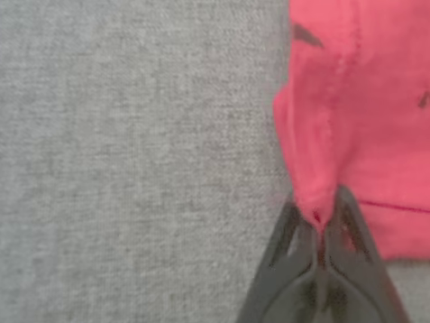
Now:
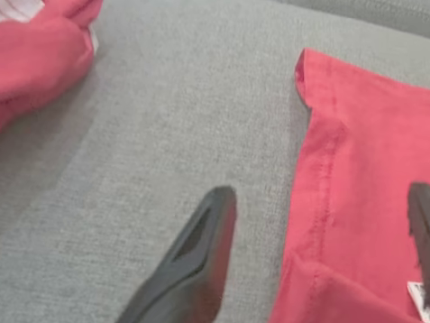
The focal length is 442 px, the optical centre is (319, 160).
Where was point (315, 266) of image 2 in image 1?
moved
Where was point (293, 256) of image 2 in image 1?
moved
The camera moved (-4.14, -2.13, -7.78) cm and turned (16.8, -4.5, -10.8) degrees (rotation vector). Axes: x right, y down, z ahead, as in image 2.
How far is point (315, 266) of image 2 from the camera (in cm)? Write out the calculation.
Same point in image 1: it moved, so can't triangulate
Estimated depth ≈ 14.9 cm
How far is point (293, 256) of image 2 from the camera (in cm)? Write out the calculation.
Same point in image 1: it moved, so can't triangulate
Estimated depth ≈ 15.8 cm
